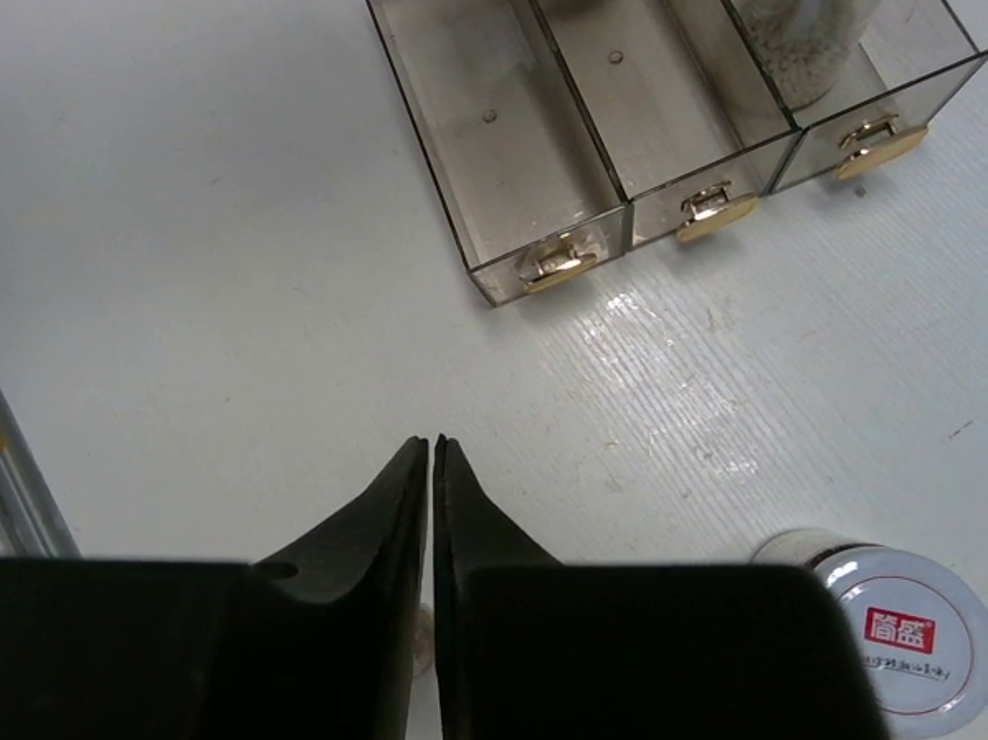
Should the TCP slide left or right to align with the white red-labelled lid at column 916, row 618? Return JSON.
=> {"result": "right"}
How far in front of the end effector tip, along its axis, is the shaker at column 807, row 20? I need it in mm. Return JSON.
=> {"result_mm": 218}
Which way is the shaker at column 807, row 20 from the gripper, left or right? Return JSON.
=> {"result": "right"}
